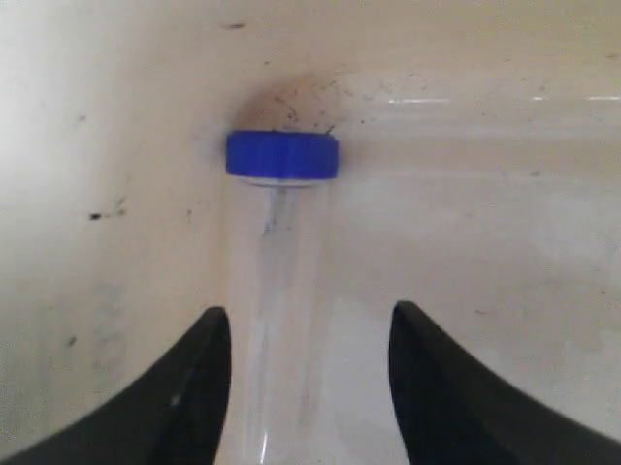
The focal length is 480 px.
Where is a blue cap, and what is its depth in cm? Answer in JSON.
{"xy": [281, 154], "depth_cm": 13.1}
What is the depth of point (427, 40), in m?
0.138
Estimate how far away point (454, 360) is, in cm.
8.9
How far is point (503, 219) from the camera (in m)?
0.143
